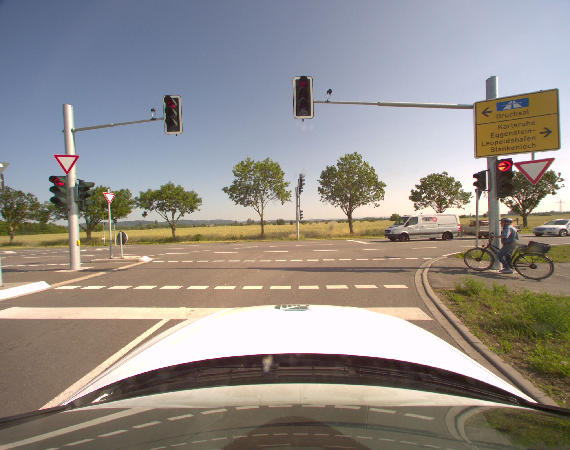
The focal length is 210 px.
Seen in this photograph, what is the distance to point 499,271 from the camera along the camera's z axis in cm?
622

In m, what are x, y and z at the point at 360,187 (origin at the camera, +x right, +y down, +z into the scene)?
(11.07, -5.42, 32.84)

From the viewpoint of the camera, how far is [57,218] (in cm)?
3583

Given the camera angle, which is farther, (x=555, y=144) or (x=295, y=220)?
(x=295, y=220)

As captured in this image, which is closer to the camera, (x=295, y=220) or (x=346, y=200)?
(x=295, y=220)

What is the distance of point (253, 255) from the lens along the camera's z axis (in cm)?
1112

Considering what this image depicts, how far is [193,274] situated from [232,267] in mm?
1368

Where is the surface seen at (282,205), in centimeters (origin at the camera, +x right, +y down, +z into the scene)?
(-103, -304, 3516)

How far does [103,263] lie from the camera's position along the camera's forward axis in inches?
368

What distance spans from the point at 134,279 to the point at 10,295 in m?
2.28

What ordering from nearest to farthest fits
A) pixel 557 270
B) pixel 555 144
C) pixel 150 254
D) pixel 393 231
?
1. pixel 555 144
2. pixel 557 270
3. pixel 150 254
4. pixel 393 231

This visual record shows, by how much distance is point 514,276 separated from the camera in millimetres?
6003

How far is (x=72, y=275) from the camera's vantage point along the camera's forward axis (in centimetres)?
691

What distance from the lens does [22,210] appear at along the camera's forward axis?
35504 millimetres

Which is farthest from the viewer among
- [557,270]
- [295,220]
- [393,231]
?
[295,220]

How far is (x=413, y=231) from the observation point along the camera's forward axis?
57.9 ft

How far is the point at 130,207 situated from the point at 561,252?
1958 inches

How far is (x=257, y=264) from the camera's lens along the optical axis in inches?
336

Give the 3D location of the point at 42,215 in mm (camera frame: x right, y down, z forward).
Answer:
(-42301, -1392, 36571)

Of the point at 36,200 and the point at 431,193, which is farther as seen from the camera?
the point at 36,200

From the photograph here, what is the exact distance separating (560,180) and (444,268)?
44.5m

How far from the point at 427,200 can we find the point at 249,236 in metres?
28.5

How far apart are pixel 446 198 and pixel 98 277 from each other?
44240 millimetres
